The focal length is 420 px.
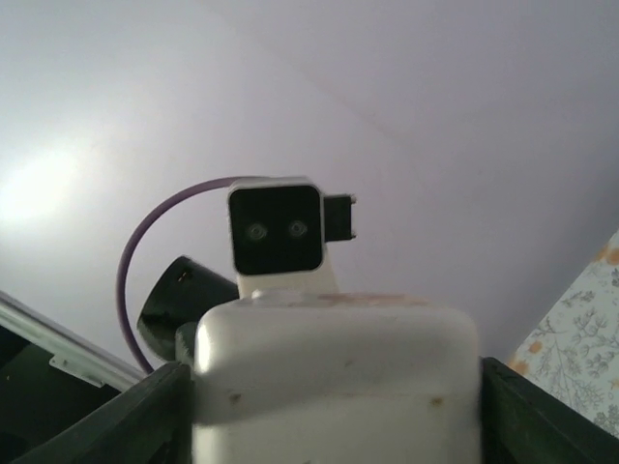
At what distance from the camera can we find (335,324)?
0.08 meters

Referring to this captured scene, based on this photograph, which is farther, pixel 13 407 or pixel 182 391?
pixel 13 407

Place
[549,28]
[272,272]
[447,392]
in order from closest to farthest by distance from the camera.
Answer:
[447,392] → [272,272] → [549,28]

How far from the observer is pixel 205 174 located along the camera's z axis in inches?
24.99

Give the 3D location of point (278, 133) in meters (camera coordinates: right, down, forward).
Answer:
(-0.045, -0.144, 0.614)

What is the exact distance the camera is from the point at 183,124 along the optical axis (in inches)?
24.35

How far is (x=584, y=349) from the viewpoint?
1.636 ft

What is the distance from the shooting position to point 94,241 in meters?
0.67

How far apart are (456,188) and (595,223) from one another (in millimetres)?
219

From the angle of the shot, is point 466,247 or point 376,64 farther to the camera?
point 466,247

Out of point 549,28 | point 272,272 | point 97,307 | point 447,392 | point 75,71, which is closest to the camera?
point 447,392

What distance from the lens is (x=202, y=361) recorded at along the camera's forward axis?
80 millimetres

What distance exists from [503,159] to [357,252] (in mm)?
258

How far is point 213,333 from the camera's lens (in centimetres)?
8.1

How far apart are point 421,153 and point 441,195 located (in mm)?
72

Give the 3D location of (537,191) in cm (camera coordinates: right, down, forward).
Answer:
(34.4, -6.0, 60.9)

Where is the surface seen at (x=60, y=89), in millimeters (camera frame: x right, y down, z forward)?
(-362, -207, 617)

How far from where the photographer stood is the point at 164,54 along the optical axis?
1.957 ft

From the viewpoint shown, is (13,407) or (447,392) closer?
(447,392)

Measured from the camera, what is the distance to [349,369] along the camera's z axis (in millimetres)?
76

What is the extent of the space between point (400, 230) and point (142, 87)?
0.43 meters

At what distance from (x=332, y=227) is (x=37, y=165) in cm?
62.6

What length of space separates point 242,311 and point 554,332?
609mm
